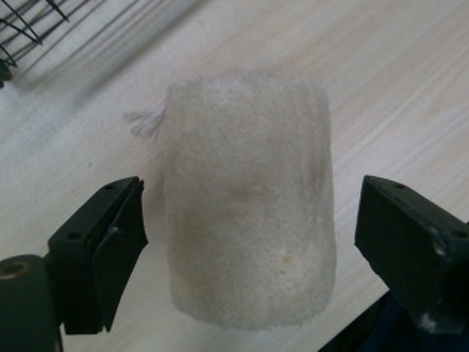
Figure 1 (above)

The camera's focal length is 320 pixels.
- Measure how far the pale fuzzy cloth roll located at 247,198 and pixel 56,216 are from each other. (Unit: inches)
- Close to 3.7 in.
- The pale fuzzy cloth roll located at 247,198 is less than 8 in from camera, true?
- Yep.
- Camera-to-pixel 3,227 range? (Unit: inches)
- It's roughly 5.3 in from the lens.
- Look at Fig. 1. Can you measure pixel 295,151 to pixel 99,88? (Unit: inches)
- They're about 3.5 in apart.
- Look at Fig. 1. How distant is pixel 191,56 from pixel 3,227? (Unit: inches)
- Best guess: 4.4 in.
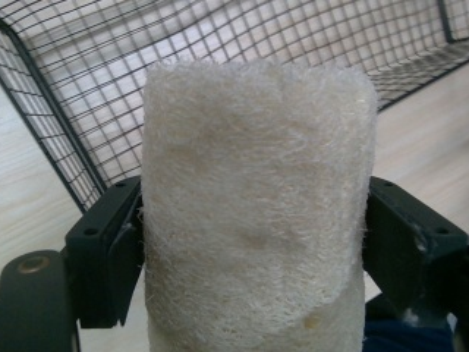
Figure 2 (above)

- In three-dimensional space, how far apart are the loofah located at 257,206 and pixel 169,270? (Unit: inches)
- Roughly 1.1 in.
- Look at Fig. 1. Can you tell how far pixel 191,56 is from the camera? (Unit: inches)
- About 5.5 in.
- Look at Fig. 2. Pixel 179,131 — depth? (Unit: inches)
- Pixel 179,131 sits about 2.8 in away.
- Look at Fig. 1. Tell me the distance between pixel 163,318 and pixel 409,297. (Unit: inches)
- 4.9 in or so.
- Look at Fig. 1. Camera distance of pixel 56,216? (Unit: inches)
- Roughly 5.5 in from the viewpoint.
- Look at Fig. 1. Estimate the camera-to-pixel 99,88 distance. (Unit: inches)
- 5.2 in from the camera.
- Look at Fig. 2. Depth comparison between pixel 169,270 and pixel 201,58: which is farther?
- Looks like pixel 201,58.
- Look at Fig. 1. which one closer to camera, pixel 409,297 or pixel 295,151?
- Should be pixel 409,297.
